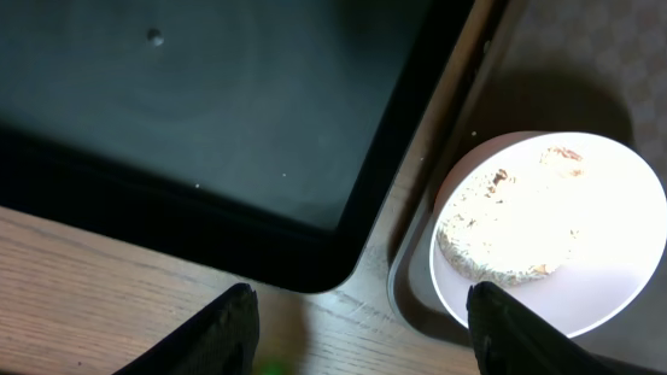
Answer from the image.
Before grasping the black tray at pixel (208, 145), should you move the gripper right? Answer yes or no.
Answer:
no
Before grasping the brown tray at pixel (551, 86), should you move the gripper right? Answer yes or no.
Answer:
yes
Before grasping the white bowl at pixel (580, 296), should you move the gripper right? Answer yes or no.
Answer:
yes
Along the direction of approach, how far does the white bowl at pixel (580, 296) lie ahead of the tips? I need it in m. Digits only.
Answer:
0.100
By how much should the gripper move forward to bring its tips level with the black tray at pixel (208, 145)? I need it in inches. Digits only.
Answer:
5.1
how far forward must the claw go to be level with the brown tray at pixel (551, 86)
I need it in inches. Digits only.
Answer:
5.6
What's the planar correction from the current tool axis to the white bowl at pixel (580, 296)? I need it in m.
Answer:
0.130 to the right, 0.097 down
